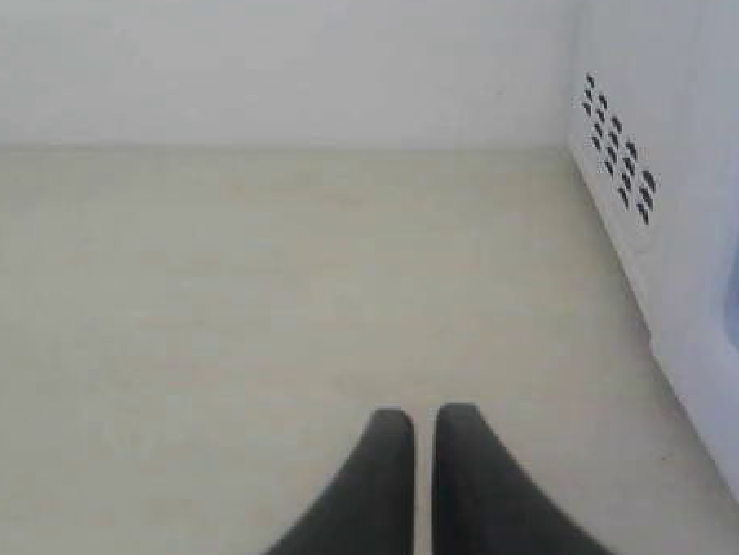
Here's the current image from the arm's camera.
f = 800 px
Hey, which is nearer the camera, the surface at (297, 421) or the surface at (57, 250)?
Going with the surface at (297, 421).
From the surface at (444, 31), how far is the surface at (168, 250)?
Approximately 26.3 centimetres.
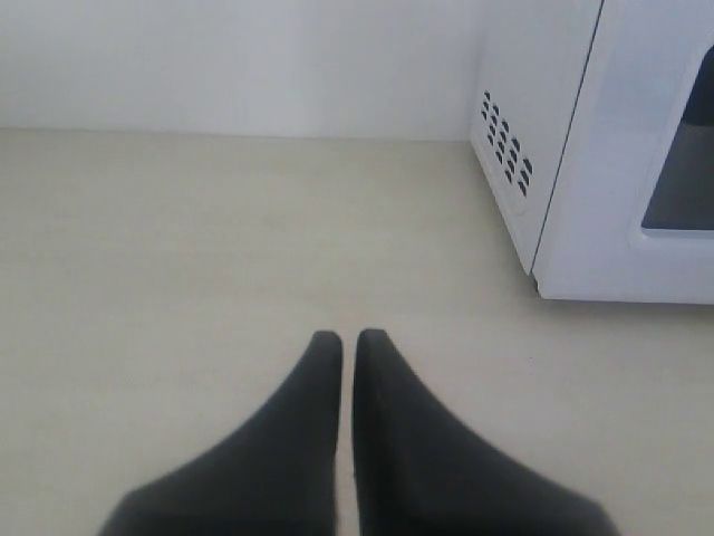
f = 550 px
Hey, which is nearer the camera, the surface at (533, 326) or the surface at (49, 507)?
Going with the surface at (49, 507).
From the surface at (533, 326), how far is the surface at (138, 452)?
Approximately 25.9 centimetres.
